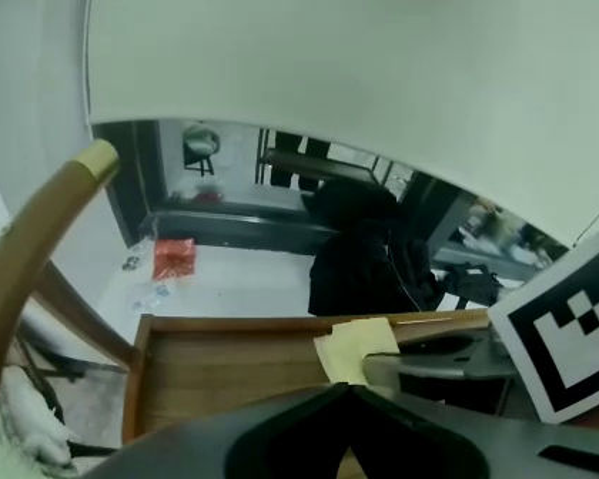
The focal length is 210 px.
What depth would a depth sensor at the camera report for the surface at [228, 218]?
around 26.7 inches
Judge whether the surface at [277, 267] lies more than 12 inches away from the camera.
yes
Find the depth of the surface at [300, 126].
around 14.5 inches
Tell me the distance between the camera and the surface at [374, 260].
around 20.6 inches
In this picture, how far from the camera is the surface at [223, 404]?
around 5.3 inches
